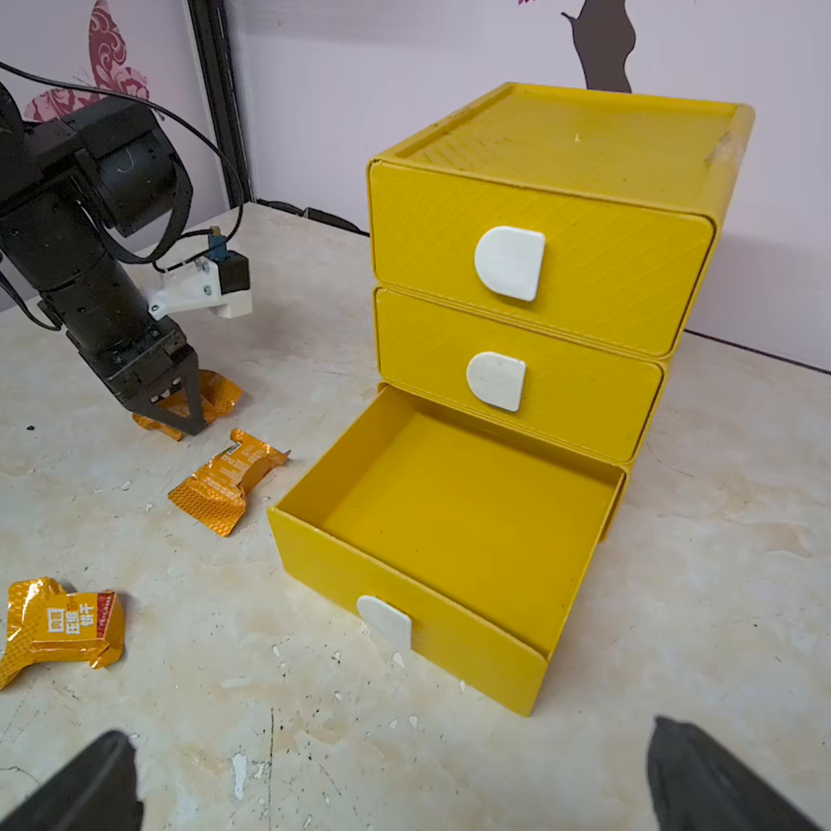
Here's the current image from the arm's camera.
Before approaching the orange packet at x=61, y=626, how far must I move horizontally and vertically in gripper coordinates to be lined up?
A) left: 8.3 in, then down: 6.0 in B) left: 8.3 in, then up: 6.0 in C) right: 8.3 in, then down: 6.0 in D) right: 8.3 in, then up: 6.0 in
A)
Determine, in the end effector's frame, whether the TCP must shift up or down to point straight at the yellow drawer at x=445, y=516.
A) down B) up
A)
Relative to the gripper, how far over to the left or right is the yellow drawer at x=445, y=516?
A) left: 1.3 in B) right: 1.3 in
B)
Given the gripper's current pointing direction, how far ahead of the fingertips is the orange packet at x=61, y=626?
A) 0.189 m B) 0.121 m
A)
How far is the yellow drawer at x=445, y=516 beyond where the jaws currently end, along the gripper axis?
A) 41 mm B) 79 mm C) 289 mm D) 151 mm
C)
